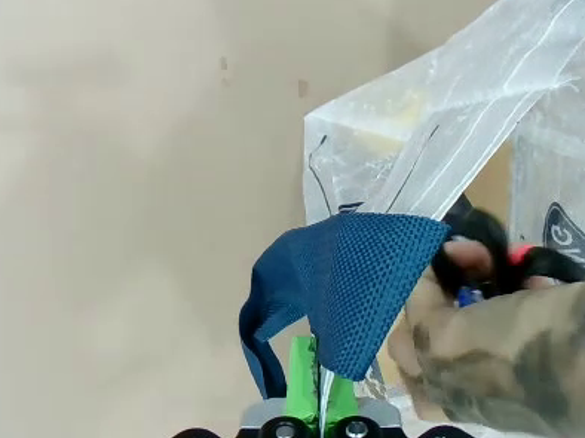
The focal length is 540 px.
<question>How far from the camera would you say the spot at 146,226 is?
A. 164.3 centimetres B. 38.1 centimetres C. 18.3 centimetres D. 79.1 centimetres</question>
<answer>B</answer>
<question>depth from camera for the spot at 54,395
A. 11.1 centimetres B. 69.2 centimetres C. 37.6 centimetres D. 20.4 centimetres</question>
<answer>C</answer>
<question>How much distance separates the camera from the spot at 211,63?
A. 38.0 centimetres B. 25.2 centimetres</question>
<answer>A</answer>
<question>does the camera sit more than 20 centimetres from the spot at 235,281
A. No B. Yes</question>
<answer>B</answer>
